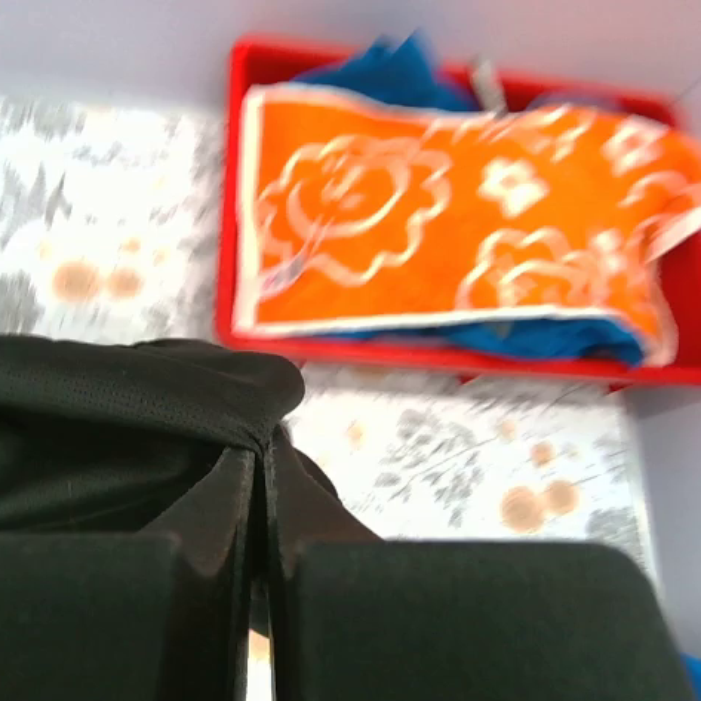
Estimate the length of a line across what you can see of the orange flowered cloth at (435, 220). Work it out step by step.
Physical size ≈ 40.1 cm
Edges: (237, 206), (683, 239)
Apparent size = √((683 - 237)² + (239 - 206)²) = 447 px
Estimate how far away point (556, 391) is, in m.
0.535
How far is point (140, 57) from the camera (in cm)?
53.3
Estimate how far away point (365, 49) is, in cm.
52.1
